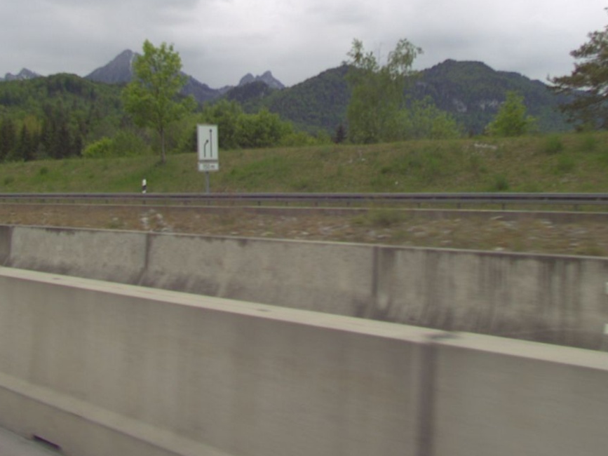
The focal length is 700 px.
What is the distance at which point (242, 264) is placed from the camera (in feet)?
26.5

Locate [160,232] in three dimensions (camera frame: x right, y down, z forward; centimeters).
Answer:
(-202, 6, 974)

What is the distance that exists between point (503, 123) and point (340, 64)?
9847 millimetres

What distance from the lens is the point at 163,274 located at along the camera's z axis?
886cm

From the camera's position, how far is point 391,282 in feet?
22.5

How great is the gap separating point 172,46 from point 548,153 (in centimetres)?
2227

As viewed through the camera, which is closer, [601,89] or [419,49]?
[601,89]

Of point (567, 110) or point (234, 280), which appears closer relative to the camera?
point (234, 280)

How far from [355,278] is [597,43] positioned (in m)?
29.3

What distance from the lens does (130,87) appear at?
3897 cm

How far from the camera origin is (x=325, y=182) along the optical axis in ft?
100

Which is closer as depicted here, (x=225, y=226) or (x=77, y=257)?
(x=225, y=226)

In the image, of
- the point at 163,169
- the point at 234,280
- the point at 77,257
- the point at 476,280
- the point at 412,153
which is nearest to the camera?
the point at 476,280

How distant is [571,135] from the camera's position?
28.2 metres

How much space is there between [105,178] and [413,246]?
3772 cm

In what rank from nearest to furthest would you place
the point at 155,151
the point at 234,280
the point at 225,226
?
the point at 234,280 < the point at 225,226 < the point at 155,151

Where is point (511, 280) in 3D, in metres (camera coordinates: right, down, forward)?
(1.77, 0.43, 6.16)

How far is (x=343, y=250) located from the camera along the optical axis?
7270 mm

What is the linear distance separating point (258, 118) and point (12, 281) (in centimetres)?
3215

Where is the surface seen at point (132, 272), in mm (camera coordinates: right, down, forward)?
(-2292, 575, 9235)

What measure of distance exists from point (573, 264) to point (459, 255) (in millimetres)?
983

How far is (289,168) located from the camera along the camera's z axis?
3355 cm

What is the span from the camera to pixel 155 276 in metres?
8.91
